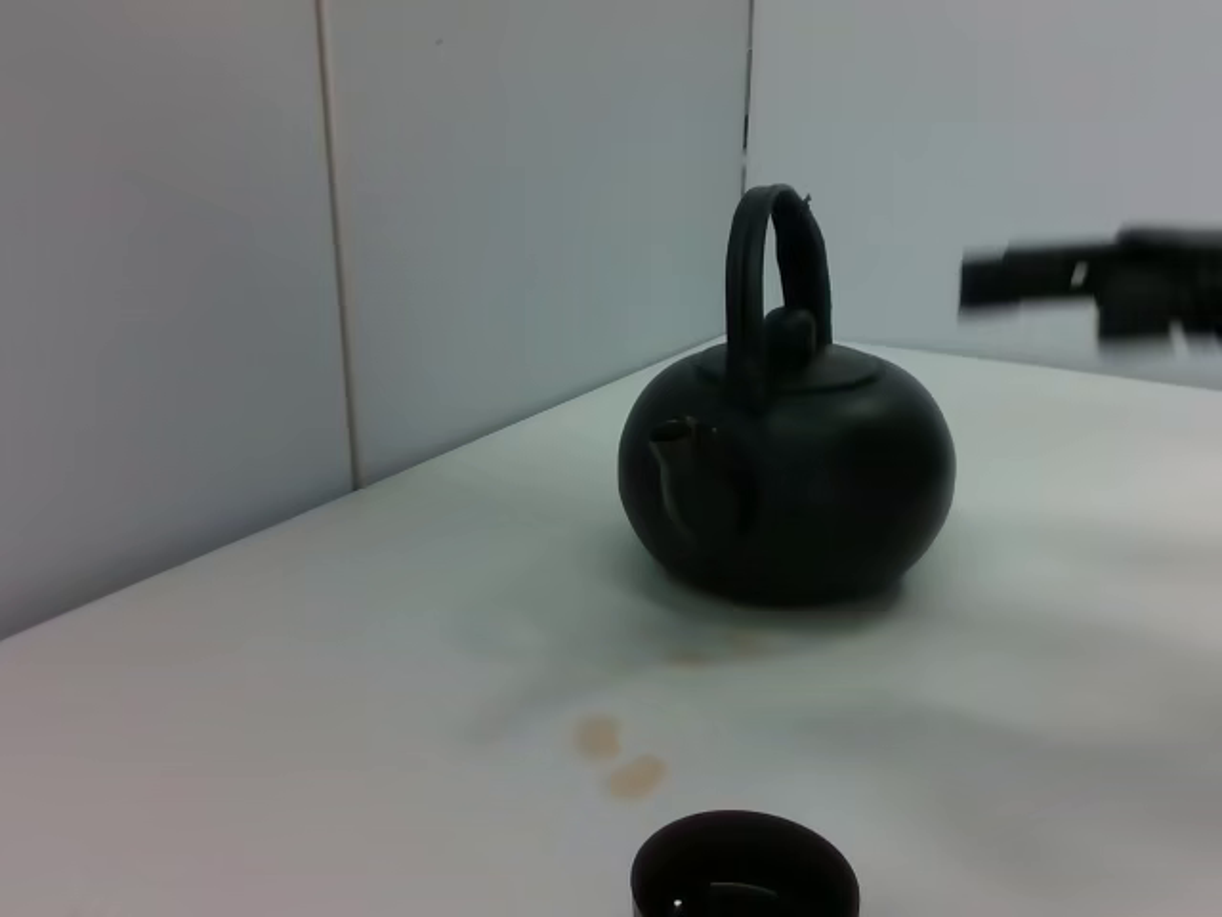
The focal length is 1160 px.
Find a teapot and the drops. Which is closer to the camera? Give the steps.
Teapot: at (787, 469), depth ≈ 39.8 cm
Drops: at (631, 774), depth ≈ 35.0 cm
Comparison: 35.0 < 39.8
Closer to the camera: drops
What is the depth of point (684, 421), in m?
0.406
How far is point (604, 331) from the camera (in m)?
0.739
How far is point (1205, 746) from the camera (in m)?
0.362
